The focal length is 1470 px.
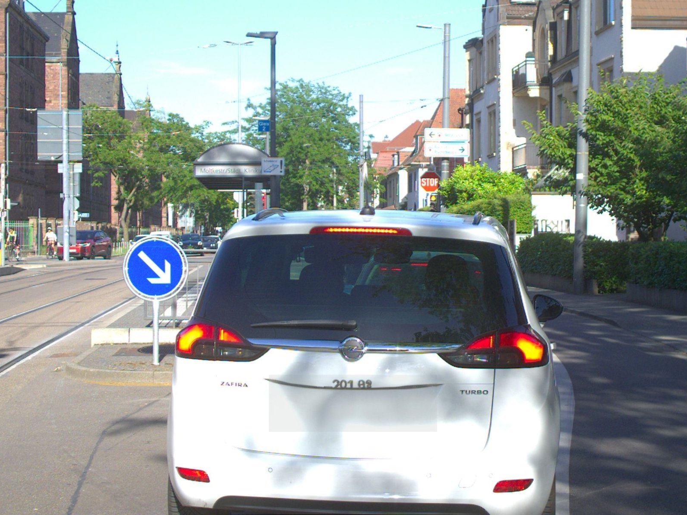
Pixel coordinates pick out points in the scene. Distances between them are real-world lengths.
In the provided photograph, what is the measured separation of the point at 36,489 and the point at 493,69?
66803mm

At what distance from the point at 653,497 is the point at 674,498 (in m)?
0.14

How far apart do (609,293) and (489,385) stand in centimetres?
2849

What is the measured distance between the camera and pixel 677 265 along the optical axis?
28029 mm

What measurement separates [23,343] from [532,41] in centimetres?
4999

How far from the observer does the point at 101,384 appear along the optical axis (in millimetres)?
14577

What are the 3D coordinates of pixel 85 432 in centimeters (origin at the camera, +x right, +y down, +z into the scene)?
(-195, 132, 1115)

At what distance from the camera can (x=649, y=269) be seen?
30.2 m

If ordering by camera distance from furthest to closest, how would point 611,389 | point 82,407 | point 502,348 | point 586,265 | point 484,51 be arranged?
point 484,51 → point 586,265 → point 611,389 → point 82,407 → point 502,348

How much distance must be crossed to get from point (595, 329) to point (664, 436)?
40.4ft

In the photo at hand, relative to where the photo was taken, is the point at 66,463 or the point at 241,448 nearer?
the point at 241,448

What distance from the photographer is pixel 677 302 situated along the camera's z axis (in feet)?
93.3

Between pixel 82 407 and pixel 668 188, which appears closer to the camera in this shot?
pixel 82 407

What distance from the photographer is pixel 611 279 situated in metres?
34.2

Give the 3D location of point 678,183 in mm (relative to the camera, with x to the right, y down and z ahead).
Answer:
(6982, -1523, 30688)

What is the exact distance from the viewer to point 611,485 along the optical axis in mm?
9304

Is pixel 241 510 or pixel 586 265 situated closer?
pixel 241 510

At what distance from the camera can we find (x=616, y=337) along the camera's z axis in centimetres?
2196

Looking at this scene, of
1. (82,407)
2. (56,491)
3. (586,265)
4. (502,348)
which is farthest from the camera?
(586,265)

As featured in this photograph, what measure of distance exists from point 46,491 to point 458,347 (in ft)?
11.4

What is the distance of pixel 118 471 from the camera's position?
9349mm

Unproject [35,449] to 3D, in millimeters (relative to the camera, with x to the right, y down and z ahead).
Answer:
(-2154, 1334, 10293)

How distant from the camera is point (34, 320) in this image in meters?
25.1
